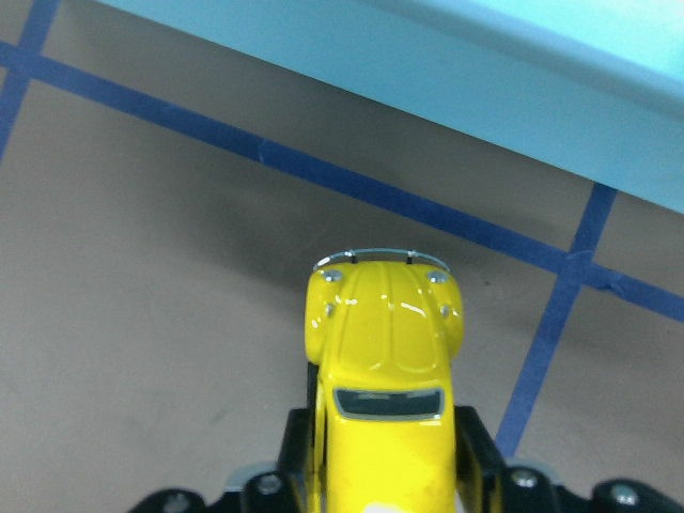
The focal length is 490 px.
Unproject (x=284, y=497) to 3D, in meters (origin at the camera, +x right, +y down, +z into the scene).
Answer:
(-0.014, 0.053, 0.106)

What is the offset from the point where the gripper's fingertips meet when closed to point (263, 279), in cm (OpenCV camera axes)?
(-4.8, -4.8, 5.8)

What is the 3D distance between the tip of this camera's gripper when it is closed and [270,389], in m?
0.07

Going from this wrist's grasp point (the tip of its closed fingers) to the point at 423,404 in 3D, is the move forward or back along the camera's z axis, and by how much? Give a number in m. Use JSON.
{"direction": "back", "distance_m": 0.027}

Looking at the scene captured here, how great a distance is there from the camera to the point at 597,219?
21.5 cm

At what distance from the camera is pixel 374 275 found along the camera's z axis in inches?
5.80

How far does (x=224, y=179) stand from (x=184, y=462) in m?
0.13

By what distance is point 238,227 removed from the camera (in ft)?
0.71

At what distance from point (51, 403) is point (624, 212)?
0.27 m

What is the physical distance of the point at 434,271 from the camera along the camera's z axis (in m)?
0.15

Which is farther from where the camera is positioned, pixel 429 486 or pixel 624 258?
pixel 624 258

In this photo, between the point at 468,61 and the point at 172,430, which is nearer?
the point at 468,61

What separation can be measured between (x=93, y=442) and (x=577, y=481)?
21.8 cm

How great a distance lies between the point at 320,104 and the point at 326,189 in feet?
0.12

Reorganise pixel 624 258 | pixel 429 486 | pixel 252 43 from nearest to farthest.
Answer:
1. pixel 429 486
2. pixel 252 43
3. pixel 624 258

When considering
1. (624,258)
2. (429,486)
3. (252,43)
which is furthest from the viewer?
(624,258)

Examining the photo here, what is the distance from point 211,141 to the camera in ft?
0.71

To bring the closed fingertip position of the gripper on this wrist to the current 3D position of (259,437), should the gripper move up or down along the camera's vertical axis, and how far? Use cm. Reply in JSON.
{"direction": "down", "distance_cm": 2.3}

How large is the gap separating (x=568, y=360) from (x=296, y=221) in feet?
0.44

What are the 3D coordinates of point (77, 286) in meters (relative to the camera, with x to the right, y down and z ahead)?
(-0.120, 0.015, 0.219)

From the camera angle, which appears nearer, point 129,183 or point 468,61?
point 468,61

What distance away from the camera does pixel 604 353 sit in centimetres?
21.7

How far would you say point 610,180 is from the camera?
0.20 m

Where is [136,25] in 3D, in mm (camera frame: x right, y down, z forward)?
(-92, -99, 214)

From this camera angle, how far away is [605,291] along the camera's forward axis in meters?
0.22

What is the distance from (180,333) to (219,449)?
55 millimetres

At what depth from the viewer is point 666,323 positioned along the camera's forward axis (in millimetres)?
217
